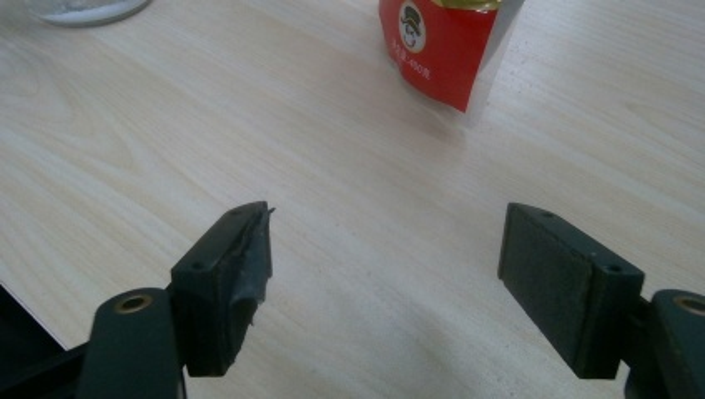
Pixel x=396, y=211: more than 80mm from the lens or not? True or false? true
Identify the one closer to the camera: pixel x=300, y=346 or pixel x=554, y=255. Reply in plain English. It looks like pixel x=554, y=255 is nearer.
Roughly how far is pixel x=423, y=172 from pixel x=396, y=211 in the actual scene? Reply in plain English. Estimated: 25mm.
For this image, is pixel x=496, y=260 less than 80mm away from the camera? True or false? false
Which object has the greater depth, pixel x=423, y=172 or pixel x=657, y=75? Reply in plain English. Pixel x=657, y=75, by depth.
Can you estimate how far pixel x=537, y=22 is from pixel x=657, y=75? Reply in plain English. Roughly 75mm.
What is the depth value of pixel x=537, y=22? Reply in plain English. Close to 232mm.
